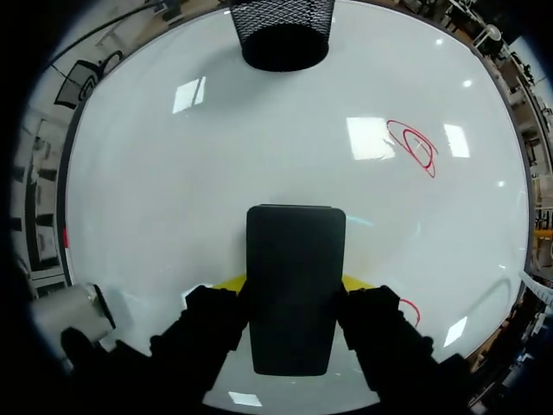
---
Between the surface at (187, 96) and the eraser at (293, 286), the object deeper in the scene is the surface at (187, 96).
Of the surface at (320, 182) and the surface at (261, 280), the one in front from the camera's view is the surface at (261, 280).
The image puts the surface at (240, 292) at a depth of 82mm.
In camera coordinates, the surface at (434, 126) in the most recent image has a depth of 115mm.
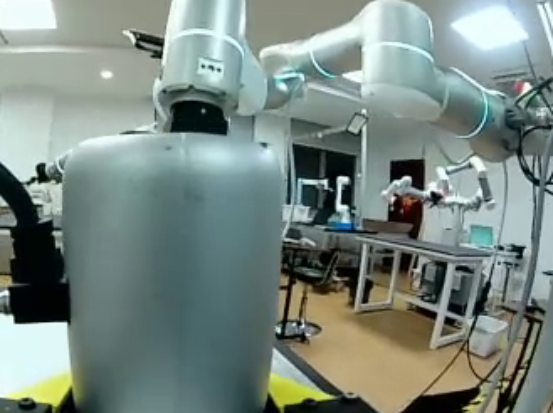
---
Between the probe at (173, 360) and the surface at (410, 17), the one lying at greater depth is the surface at (410, 17).
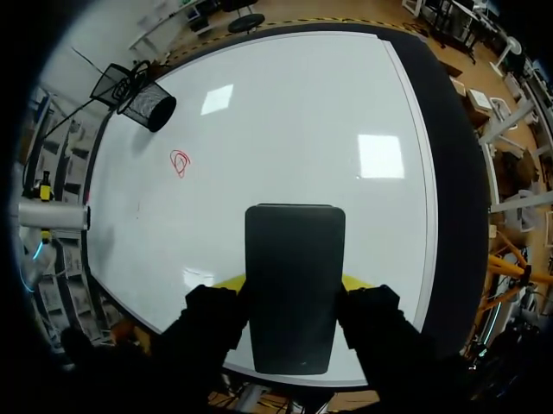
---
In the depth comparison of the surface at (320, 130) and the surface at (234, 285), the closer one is the surface at (234, 285).
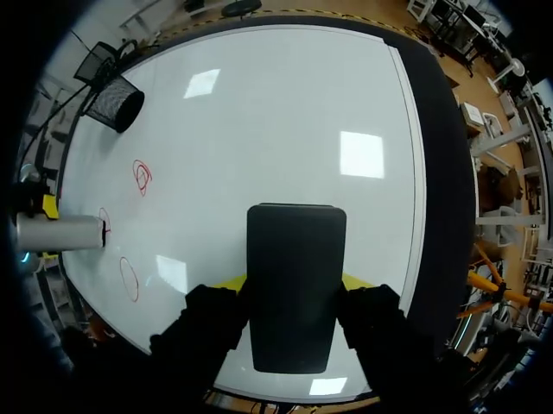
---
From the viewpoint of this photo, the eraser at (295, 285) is 87mm away.
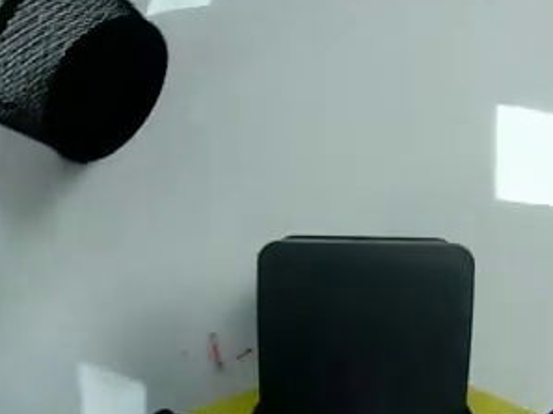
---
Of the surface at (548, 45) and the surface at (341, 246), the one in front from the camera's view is the surface at (341, 246).
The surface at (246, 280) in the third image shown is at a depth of 93mm.
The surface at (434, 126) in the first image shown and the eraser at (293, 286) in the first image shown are 176mm apart.
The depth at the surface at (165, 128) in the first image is 124mm.
